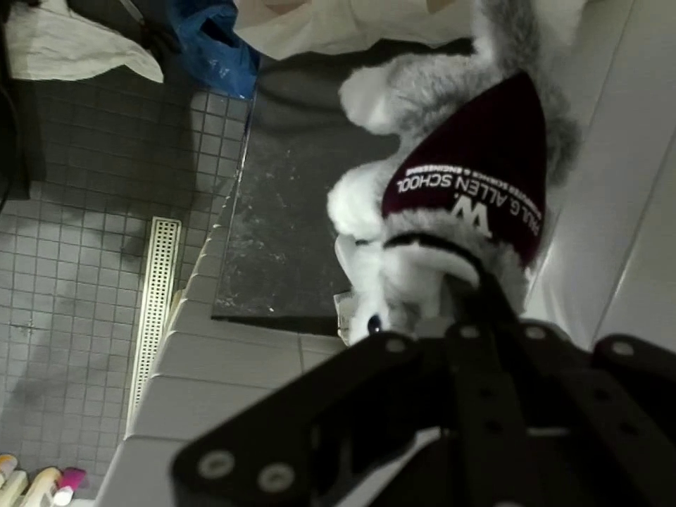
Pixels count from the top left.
Input: Looking at this photo, what's the depth of the spot at (150, 406) in meters? Just the number.
Output: 0.38
Input: Looking at this photo, what's the depth of the spot at (215, 51) in meters? Just the number.
Output: 1.13
Input: Looking at this photo, what's the depth of the spot at (33, 39) in meters? Just the number.
Output: 1.23
Input: Looking at this photo, what's the depth of the spot at (139, 215) in meters? Just the number.
Output: 1.38
Input: Looking at this photo, what's the depth of the spot at (58, 198) in meters? Just the number.
Output: 1.35
Input: Looking at this photo, what's the depth of the spot at (222, 42) in meters? Just the number.
Output: 1.07
Input: distance from camera to the spot at (151, 152) in meters? Just the number.
Output: 1.33
Input: How far from the spot at (139, 215) is the spot at (150, 406) in meters? Just the number.
Output: 1.08
